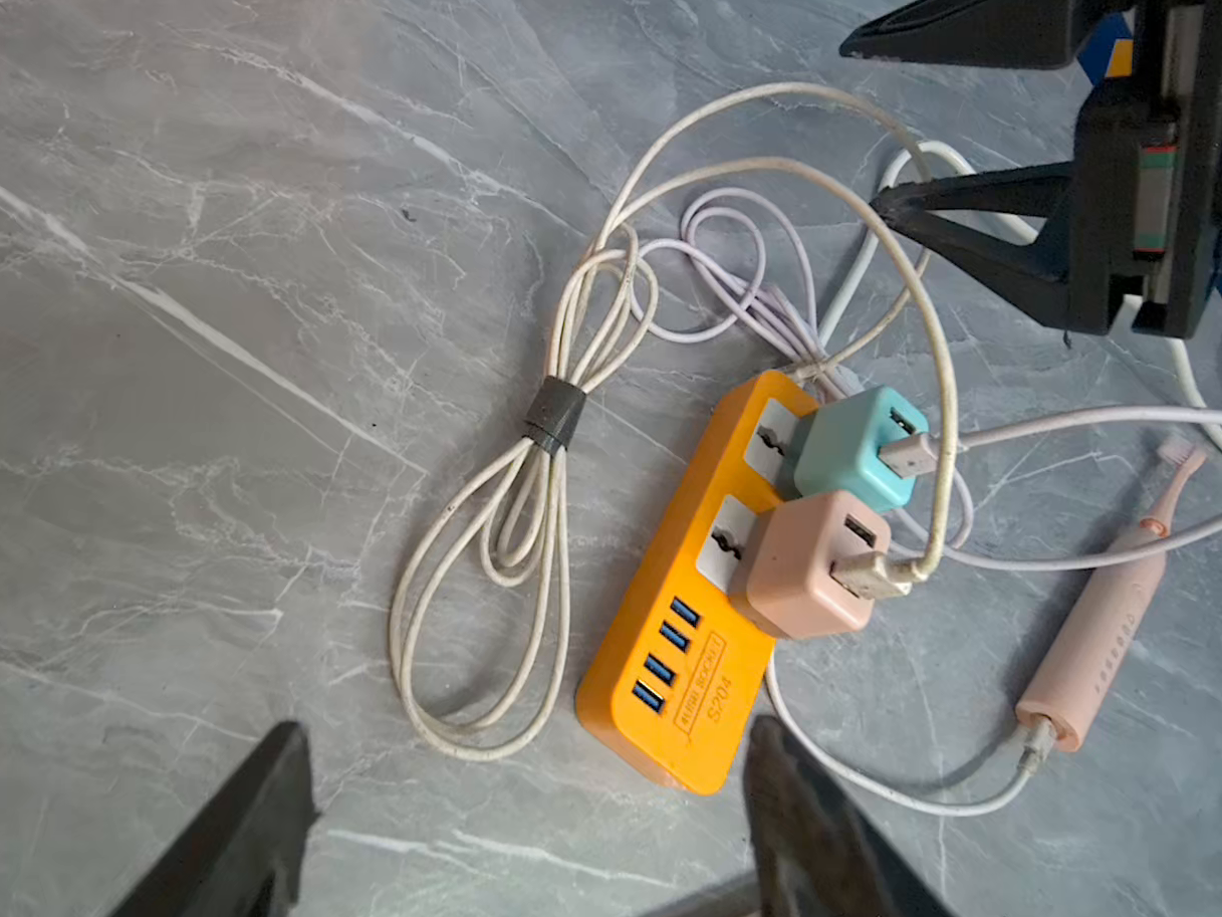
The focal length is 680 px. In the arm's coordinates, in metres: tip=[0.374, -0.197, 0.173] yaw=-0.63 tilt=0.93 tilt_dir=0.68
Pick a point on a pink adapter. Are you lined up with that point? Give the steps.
Pink adapter: pixel (809, 560)
Spot straight below the gripper: (382, 718)
Error right in the image ≈ 0.126 m
Error up in the image ≈ 0.044 m
Image right, in the arm's axes = (cos(yaw), sin(yaw)) = (cos(-0.63), sin(-0.63)) = (0.808, -0.589)
Image up, in the arm's axes = (-sin(yaw), cos(yaw)) = (0.589, 0.808)
Move = error right × image right + error up × image up = 0.126 × (0.808, -0.589) + 0.044 × (0.589, 0.808) = (0.128, -0.039) m
Goal = tip + move = (0.374, -0.197) + (0.128, -0.039) = (0.502, -0.236) m
Distance to move = √(0.128² + (-0.039)²) = 0.134 m
Lined up (within 0.02 m)? 0.134 ≥ 0.02, so no
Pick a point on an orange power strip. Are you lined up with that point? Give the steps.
Orange power strip: pixel (676, 647)
Spot straight below the gripper: (382, 718)
Error right in the image ≈ 0.098 m
Error up in the image ≈ 0.021 m
Image right, in the arm's axes = (cos(yaw), sin(yaw)) = (cos(-0.63), sin(-0.63)) = (0.808, -0.589)
Image up, in the arm's axes = (-sin(yaw), cos(yaw)) = (0.589, 0.808)
Move = error right × image right + error up × image up = 0.098 × (0.808, -0.589) + 0.021 × (0.589, 0.808) = (0.092, -0.041) m
Goal = tip + move = (0.374, -0.197) + (0.092, -0.041) = (0.466, -0.238) m
Distance to move = √(0.092² + (-0.041)²) = 0.101 m
Lined up (within 0.02 m)? 0.101 ≥ 0.02, so no
